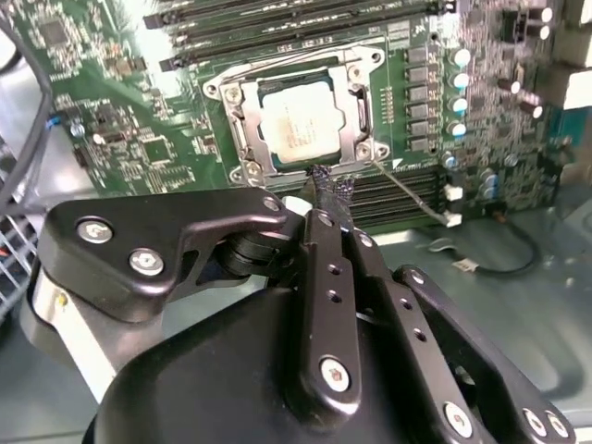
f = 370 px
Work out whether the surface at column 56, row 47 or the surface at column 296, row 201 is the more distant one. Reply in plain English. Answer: The surface at column 56, row 47 lies farther out.
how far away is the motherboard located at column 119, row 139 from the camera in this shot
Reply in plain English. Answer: Roughly 22.4 centimeters.
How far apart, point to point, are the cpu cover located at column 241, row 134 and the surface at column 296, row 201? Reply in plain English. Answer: About 10.0 centimeters.
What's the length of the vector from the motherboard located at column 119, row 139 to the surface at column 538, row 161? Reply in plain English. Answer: They're about 26.4 centimeters apart.
